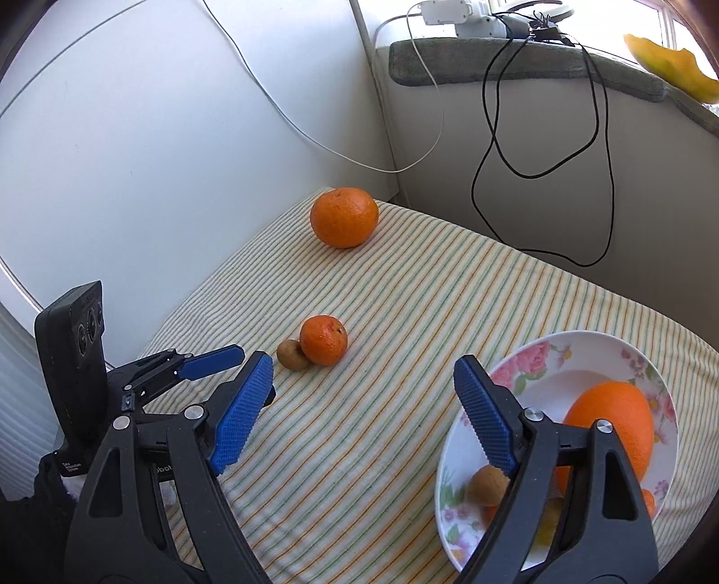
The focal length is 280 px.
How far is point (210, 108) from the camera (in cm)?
24.4
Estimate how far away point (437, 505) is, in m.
0.103
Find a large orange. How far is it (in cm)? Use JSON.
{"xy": [343, 215], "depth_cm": 26.1}
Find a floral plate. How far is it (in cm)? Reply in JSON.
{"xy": [552, 369], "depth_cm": 14.0}
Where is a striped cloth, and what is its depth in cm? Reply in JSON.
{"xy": [330, 485], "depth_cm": 14.7}
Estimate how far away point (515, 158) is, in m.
0.324
